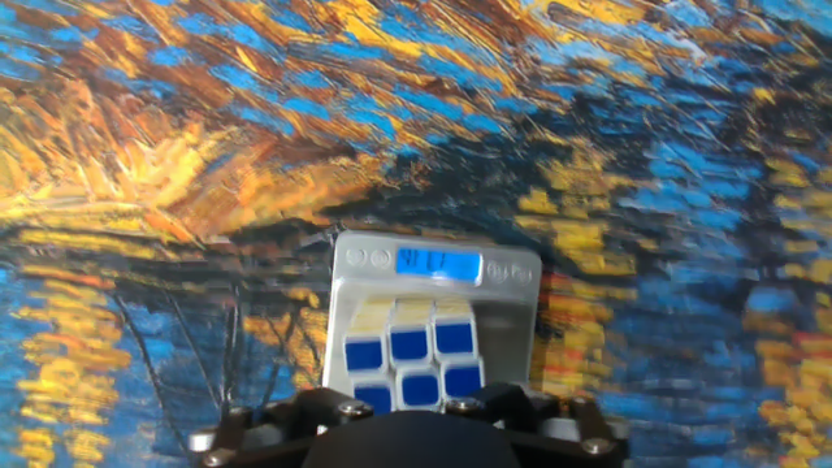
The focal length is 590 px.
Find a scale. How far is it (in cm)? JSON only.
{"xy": [417, 285], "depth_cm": 29.7}
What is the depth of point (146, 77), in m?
0.299
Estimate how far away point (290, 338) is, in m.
0.309
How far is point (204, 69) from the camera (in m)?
0.299
